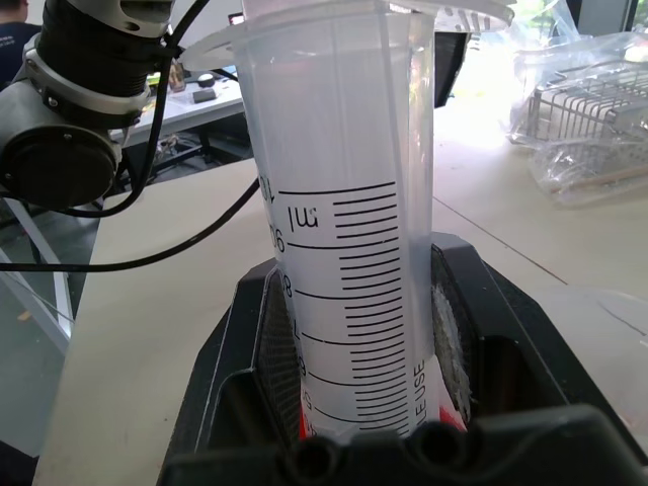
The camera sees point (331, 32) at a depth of 6 cm.
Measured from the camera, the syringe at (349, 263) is 7 cm away.
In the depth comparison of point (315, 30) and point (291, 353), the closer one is point (315, 30).
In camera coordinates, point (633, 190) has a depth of 40 cm.
